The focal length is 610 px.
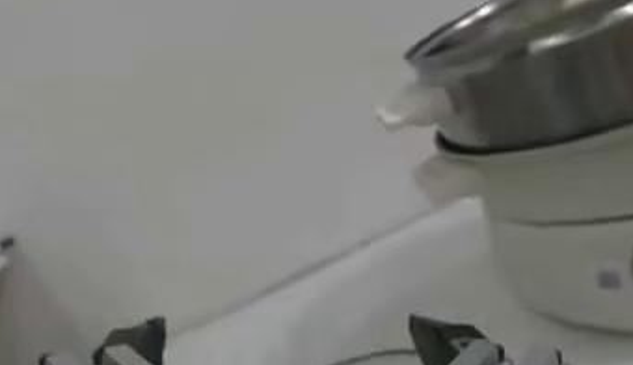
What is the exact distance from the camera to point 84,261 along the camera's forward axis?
77.1 centimetres

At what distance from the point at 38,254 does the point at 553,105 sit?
0.652m

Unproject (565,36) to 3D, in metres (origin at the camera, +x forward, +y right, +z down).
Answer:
(0.349, 0.135, -0.080)

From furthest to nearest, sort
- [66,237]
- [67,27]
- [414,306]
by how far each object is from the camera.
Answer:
[66,237]
[67,27]
[414,306]

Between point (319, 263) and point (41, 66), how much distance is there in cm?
42.6

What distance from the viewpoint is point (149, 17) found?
0.717 m

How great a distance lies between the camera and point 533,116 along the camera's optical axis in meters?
0.382

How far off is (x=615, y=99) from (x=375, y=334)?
1.016 feet

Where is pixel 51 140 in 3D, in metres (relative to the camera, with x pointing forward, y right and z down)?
(0.736, -0.333, -0.052)

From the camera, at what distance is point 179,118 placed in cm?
74.5

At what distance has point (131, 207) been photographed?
2.501ft

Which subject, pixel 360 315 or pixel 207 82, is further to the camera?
pixel 207 82

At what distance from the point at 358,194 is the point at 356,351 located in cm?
26.1

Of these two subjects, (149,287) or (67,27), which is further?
(149,287)

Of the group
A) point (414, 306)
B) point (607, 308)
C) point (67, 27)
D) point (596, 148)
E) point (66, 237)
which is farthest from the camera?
point (66, 237)

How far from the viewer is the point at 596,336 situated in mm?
434

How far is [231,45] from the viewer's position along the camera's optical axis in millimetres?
733

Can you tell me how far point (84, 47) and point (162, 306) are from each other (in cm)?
34.4

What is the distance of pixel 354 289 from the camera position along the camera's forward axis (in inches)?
26.85

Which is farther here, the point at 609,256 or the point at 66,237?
the point at 66,237

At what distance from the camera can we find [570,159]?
0.379 meters

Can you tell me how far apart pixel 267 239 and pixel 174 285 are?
137 mm

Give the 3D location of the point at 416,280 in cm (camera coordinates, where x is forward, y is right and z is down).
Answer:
(63.7, 9.9, 10.0)
